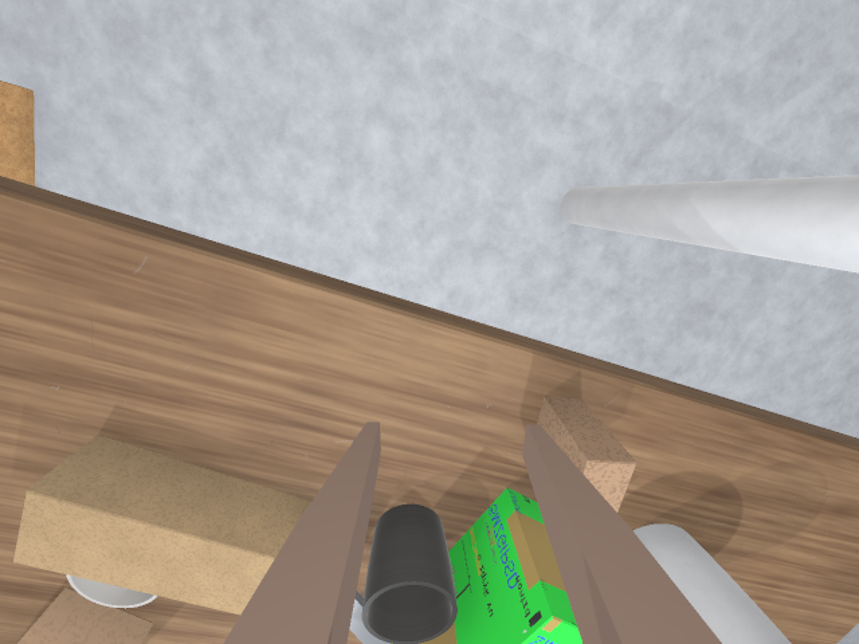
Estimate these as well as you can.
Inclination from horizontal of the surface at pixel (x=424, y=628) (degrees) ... 89°
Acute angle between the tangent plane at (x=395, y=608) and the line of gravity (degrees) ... 2°
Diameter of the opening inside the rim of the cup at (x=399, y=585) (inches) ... 2.1 in
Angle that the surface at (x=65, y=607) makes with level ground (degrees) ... 90°
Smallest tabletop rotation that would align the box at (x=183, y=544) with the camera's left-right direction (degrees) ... 27°
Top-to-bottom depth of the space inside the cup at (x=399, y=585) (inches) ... 2.1 in
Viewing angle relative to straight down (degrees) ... 20°
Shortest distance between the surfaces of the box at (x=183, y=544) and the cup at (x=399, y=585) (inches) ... 0.3 in
